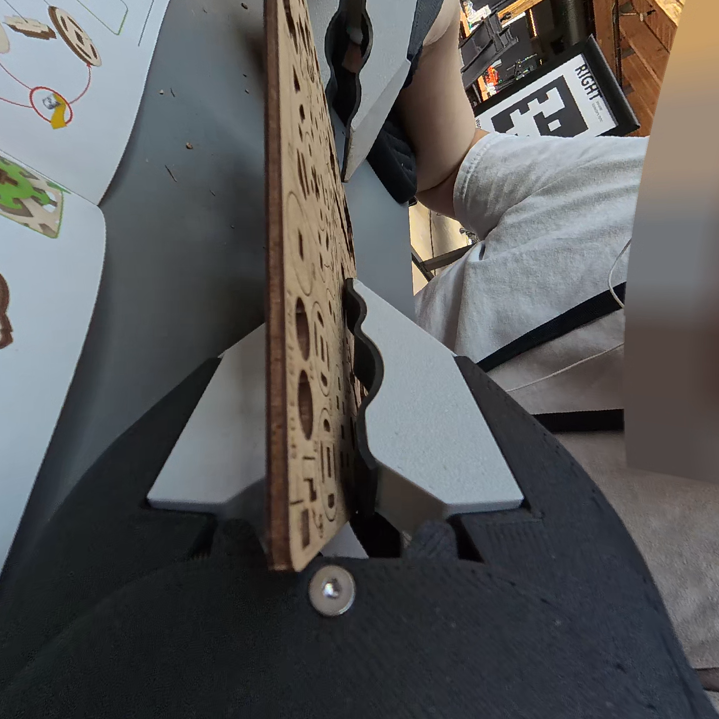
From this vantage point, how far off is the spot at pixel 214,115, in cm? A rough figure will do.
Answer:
approx. 16 centimetres
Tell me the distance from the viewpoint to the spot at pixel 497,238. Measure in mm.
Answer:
approx. 369 millimetres
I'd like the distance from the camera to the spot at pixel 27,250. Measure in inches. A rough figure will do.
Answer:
approx. 3 inches
